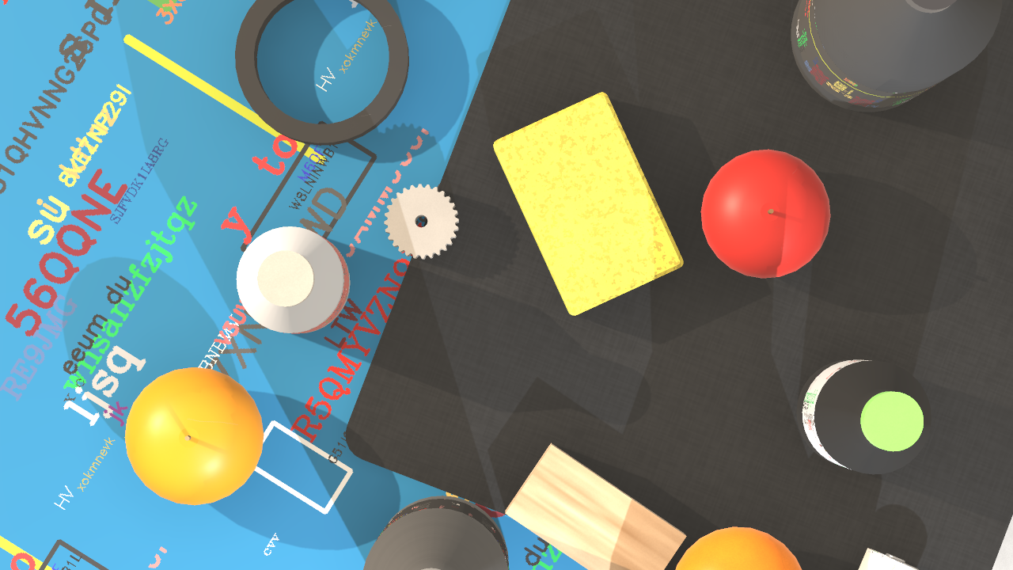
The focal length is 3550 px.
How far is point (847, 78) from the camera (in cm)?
186.8
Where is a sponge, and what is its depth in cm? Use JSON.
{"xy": [588, 203], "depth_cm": 197.9}
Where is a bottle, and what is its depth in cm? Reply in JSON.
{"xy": [293, 280], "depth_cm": 189.0}
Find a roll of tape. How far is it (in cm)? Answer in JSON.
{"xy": [326, 131], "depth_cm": 199.3}
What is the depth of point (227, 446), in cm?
194.8
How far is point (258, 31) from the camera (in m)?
1.994
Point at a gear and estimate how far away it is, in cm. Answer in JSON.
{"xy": [417, 208], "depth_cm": 199.0}
